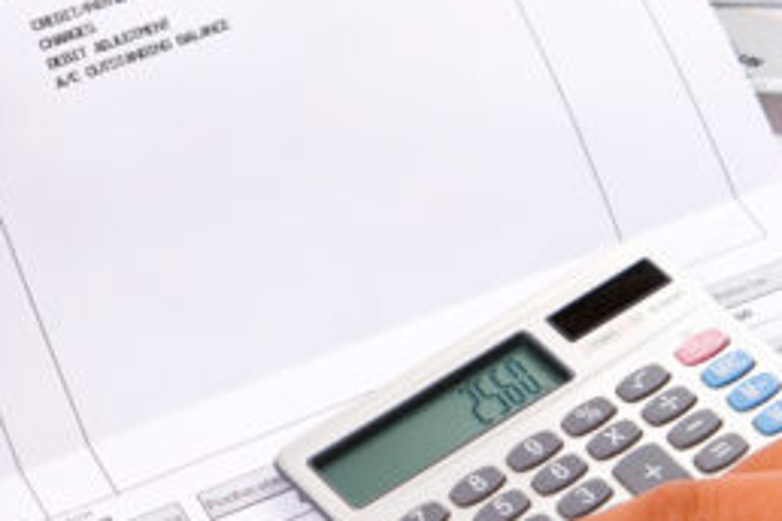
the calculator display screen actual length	0.059 metres
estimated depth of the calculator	0.515 metres
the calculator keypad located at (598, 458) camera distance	0.511 metres
